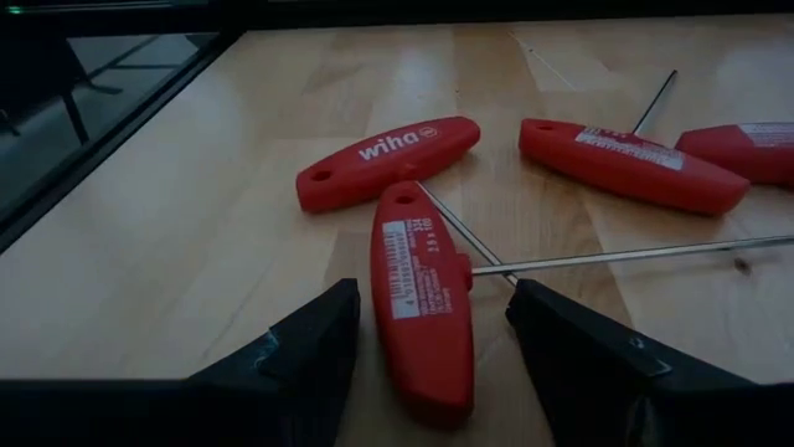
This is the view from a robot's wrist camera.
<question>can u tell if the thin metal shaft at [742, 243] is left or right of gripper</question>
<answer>right</answer>
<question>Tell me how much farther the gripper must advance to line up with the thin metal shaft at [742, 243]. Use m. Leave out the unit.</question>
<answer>0.017</answer>
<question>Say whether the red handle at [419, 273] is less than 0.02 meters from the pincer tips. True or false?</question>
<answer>true</answer>
